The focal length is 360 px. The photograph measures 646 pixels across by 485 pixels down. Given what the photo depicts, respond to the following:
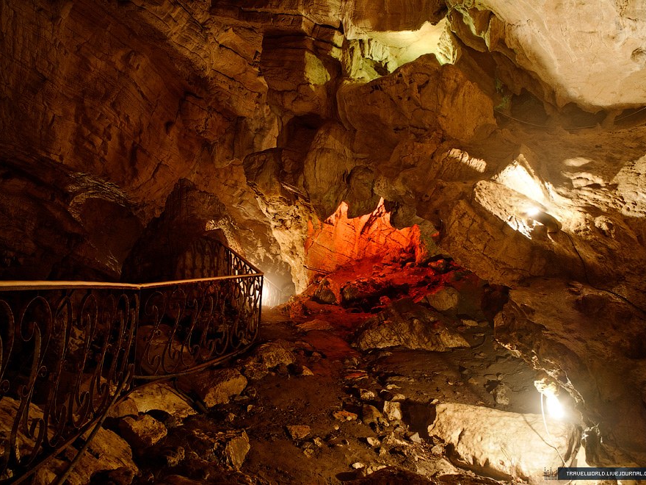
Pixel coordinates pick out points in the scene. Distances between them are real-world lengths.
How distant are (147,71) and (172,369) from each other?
5.44 metres

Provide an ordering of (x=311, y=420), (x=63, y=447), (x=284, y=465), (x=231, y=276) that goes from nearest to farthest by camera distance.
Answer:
(x=63, y=447), (x=284, y=465), (x=311, y=420), (x=231, y=276)

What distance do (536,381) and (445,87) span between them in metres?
4.87

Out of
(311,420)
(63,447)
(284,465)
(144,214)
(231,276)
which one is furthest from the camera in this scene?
(144,214)

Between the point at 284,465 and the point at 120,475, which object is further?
the point at 284,465

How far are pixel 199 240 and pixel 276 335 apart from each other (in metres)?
3.10

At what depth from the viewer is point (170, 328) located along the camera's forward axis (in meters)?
6.29

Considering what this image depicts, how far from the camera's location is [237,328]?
5.53 metres

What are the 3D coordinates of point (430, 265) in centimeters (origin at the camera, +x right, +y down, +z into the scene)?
(360, 78, 1231)

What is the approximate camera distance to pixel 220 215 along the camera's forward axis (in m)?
10.3

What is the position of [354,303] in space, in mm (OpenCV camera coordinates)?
(974, 1931, 11511)

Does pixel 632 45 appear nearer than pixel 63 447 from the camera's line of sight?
No

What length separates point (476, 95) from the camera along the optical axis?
20.0ft

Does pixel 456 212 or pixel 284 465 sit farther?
pixel 456 212

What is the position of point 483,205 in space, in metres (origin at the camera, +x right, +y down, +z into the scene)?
(2.45, -0.57, 5.63)

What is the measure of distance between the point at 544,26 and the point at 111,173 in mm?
7014

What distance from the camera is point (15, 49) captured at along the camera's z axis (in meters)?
4.80

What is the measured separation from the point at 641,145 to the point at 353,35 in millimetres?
6548

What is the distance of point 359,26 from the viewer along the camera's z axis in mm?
8274

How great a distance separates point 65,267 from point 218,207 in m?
4.17

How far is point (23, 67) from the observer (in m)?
4.94

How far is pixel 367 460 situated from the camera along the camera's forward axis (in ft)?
12.1

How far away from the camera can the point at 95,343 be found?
5.51 meters
